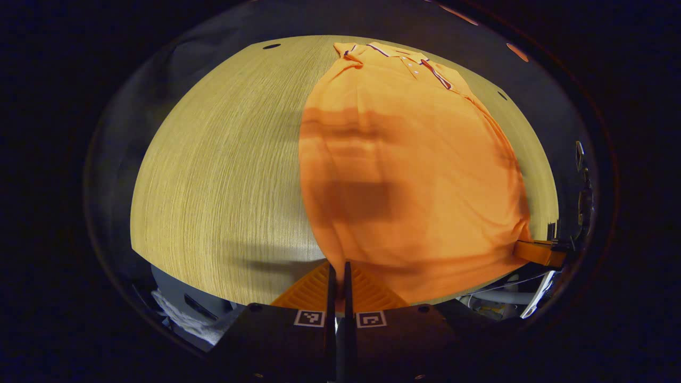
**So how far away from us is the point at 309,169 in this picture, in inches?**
6.4 in.

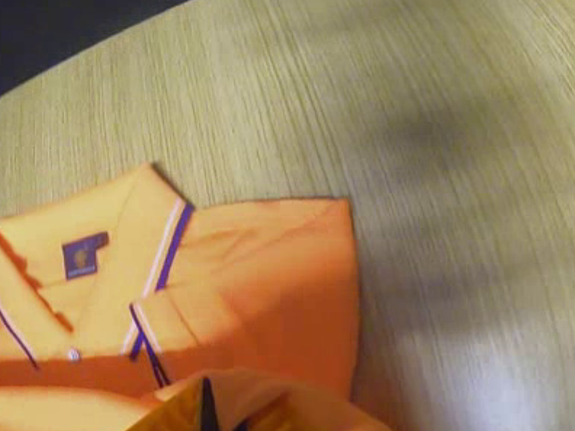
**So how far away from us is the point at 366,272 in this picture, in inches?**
9.0 in.

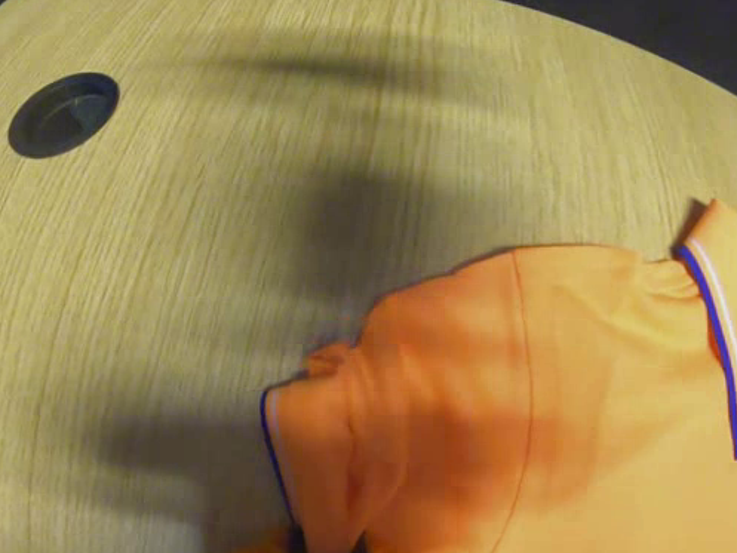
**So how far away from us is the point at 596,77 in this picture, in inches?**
7.9 in.

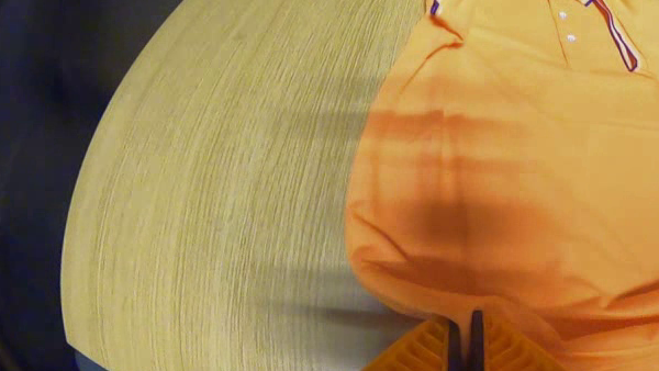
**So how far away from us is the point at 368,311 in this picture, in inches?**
9.0 in.

